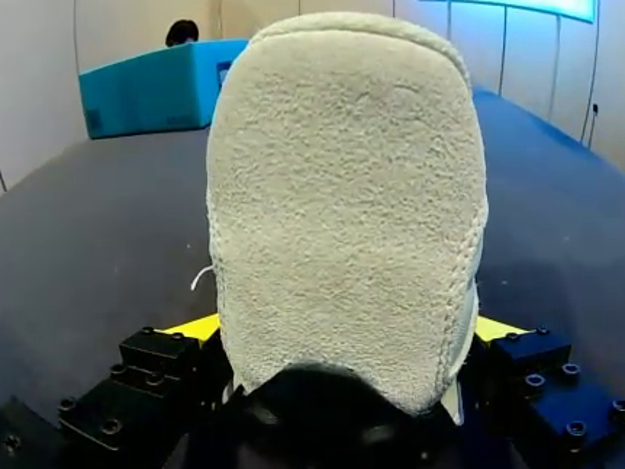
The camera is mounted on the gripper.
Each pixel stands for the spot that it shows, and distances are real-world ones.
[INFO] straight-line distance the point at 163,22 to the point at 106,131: 88.5 in
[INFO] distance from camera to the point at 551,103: 60.0 in
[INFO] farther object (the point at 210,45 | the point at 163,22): the point at 163,22
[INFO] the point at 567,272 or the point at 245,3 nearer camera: the point at 567,272
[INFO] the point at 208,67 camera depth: 16.9 in
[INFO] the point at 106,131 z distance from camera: 18.9 in
